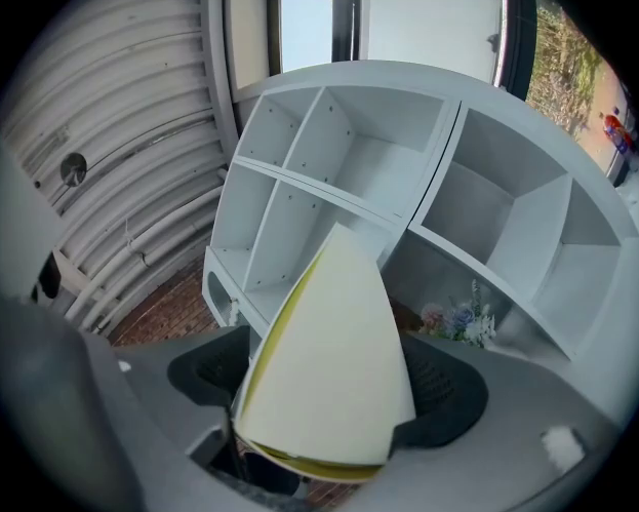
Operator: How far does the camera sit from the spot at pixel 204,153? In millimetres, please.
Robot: 1008
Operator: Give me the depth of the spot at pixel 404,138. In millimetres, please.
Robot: 349
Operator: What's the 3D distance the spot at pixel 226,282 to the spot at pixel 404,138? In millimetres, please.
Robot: 756
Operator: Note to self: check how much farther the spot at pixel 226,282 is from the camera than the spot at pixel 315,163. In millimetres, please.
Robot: 103
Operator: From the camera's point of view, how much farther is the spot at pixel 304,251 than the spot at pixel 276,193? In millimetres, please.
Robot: 253
